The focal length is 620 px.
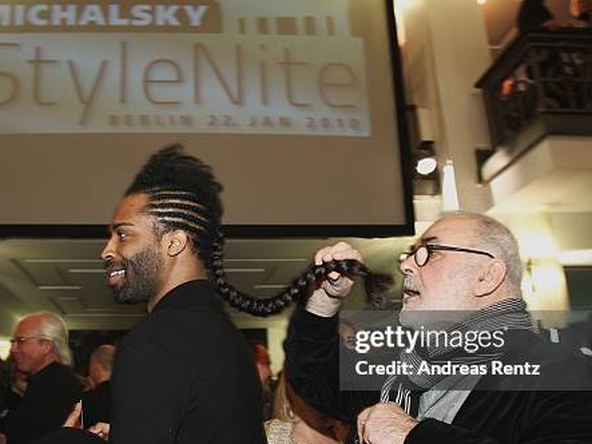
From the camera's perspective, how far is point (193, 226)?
4.44 feet

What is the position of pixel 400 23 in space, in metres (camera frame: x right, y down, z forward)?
(1.22, -2.33, 7.53)

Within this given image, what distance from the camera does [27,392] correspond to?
8.49ft

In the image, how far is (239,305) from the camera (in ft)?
4.19

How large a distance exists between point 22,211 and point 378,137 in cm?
323

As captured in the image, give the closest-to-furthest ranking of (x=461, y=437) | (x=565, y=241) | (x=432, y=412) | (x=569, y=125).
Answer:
1. (x=461, y=437)
2. (x=432, y=412)
3. (x=569, y=125)
4. (x=565, y=241)

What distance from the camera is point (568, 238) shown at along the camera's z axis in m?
6.37

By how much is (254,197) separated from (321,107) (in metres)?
1.04

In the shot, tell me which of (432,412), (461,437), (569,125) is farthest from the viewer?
(569,125)

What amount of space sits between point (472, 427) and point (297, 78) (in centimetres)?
489

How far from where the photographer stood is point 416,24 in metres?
7.17

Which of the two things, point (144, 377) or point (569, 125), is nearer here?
point (144, 377)

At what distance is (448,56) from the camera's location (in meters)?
6.65

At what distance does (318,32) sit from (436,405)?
16.9ft

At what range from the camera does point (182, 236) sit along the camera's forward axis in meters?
1.33

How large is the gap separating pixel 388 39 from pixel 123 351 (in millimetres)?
5511

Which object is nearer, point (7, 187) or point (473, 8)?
point (7, 187)

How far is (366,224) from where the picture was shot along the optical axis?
18.2 ft

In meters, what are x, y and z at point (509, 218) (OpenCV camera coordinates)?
(2.09, -0.03, 6.23)

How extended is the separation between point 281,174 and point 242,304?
14.2 ft

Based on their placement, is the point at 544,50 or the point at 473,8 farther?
the point at 473,8

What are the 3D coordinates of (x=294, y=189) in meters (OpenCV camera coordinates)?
(-0.01, -0.29, 5.56)

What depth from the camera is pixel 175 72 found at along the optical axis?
5622mm
